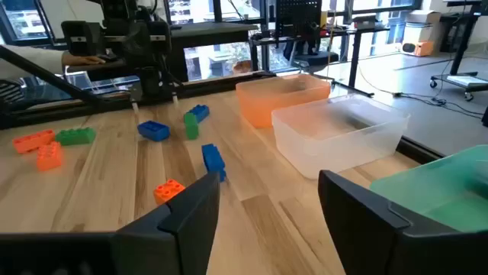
Prompt: Should someone behind the camera, looking the same way, grab the teal-green bin at <439, 189> with their left or right hand to avoid reaching across their body?
Response: right

Prompt: If the camera turned away from the teal-green bin at <439, 189> by mistake, from which edge of the view would the teal-green bin at <439, 189> leave, left or right?
Response: right

